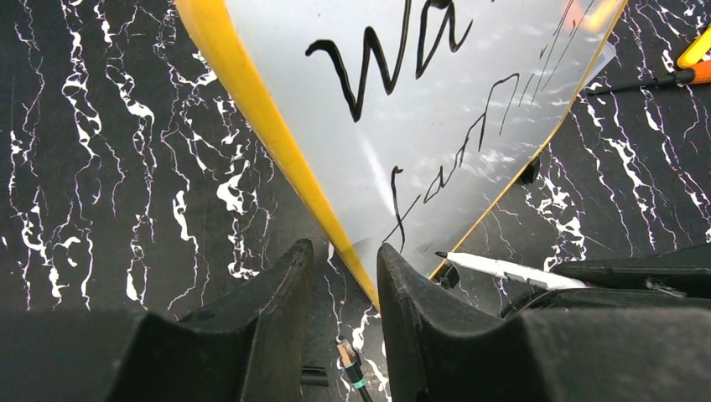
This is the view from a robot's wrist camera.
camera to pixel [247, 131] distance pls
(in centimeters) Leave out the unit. 39
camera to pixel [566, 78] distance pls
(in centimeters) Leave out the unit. 27
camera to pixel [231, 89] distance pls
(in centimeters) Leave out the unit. 7
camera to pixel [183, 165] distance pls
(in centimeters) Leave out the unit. 38
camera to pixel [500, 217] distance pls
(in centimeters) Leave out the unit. 39
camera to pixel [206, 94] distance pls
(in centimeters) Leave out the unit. 40
